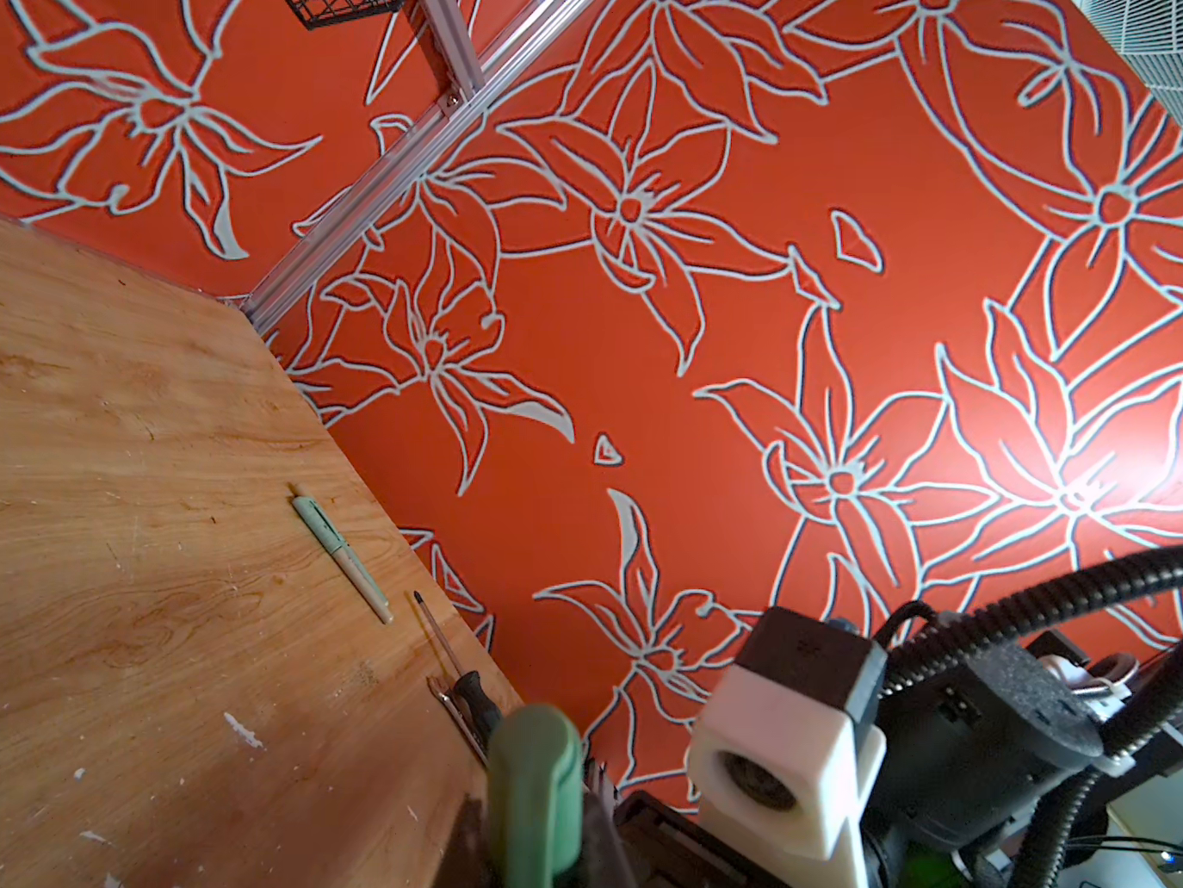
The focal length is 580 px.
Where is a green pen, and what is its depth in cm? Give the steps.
Location: (307, 504)
Endpoints: (295, 492), (391, 620)
Apparent size = √((391 - 295)² + (620 - 492)²) = 160 px
Physical size ≈ 14.3 cm
Depth = focal length · physical size / apparent size = 580 · 14.3 / 160 = 51.8 cm
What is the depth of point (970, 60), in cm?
65.1
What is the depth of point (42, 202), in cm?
49.7
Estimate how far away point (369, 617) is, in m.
0.53
